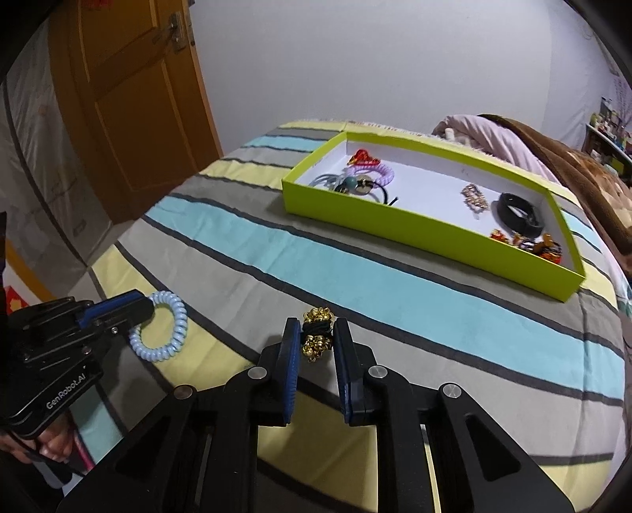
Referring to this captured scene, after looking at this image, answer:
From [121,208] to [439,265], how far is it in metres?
1.70

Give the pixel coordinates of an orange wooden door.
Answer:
(130, 98)

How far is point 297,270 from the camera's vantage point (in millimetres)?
174

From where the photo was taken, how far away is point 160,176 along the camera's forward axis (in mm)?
984

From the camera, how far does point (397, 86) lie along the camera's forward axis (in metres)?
0.92

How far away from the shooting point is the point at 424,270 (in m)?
0.16

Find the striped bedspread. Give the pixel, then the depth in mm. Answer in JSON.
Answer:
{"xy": [355, 276], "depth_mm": 166}

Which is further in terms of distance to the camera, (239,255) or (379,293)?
(239,255)

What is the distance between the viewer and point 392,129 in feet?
1.18

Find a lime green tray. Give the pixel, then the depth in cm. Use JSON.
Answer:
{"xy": [414, 225], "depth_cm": 16.0}

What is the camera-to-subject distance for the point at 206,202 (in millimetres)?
250

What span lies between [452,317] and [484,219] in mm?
122

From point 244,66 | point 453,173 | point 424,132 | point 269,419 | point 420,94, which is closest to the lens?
point 269,419

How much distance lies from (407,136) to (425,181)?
0.509 ft

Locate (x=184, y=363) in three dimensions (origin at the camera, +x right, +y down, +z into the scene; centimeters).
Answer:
(-8.3, 6.3, 13.1)

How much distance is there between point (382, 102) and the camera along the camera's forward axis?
3.278ft

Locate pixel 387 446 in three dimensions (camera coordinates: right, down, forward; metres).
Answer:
(0.018, 0.044, 0.045)

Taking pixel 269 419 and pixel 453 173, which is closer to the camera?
pixel 269 419

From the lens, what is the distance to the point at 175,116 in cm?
74.7

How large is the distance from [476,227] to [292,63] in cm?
117.7

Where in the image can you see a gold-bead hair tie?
[316, 339]
